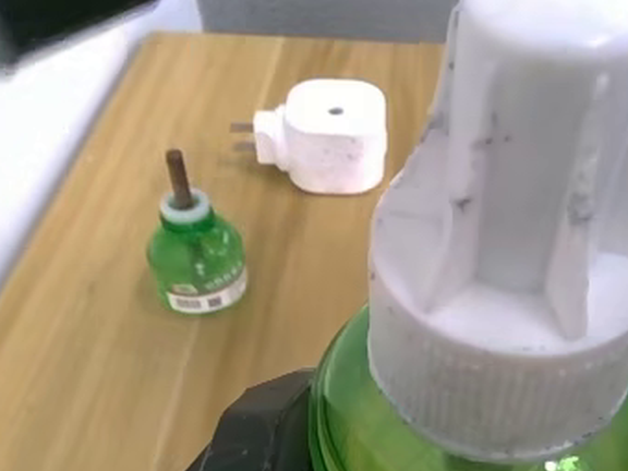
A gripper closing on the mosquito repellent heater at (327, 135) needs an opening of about eight centimetres.
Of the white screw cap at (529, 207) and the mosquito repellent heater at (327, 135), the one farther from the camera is the mosquito repellent heater.
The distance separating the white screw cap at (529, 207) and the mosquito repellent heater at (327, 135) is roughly thirty-five centimetres.
